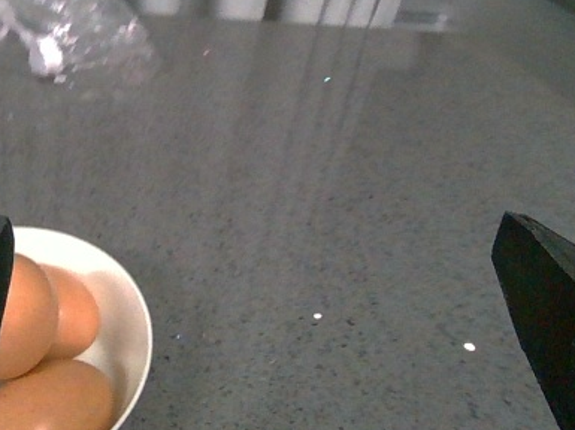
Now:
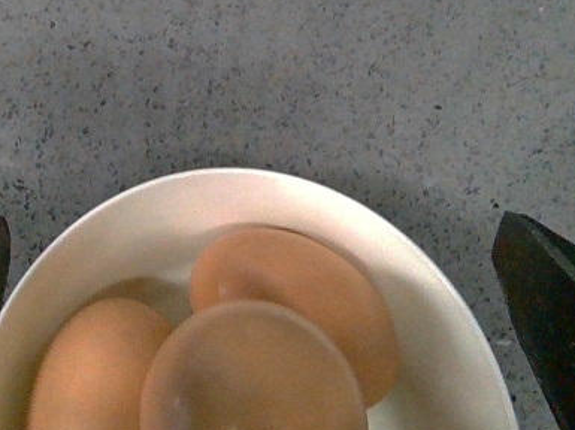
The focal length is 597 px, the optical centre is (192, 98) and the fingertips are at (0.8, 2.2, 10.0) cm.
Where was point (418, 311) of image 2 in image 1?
[109, 293]
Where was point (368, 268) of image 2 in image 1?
[79, 271]
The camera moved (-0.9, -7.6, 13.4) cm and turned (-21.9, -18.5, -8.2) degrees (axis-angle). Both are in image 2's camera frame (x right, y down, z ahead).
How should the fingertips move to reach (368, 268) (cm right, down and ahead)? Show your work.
Match in image 1: (79, 271)
Lens distortion: small
Without the rotation = (79, 271) rotated by (21.9, 18.5, 8.2) degrees = (269, 33)
Shift in y = 33 - 268 = -235 px
Pixels from centre = 33 - 98 = -65 px
Depth = (focal length * move down - pixels from centre * move ahead) / shift = (597 * (-7.6) - (-65) * 13.4) / (-235) = (-4537.2 - (-871)) / (-235) = -3666.2 / (-235) = 15.6 cm
Right of the camera = (x - centre x) * depth / focal length = (368 - 192) * 15.6 / 597 = 4.6 cm
Down from the camera = (y - centre y) * depth / focal length = (268 - 98) * 15.6 / 597 = 4.4 cm
Offset = (right, down, depth) - fingertips = (4.6, 4.4, 15.6) - (0.8, 2.2, 10.0) = (3.8, 2.2, 5.6) cm
Between the fingers? no
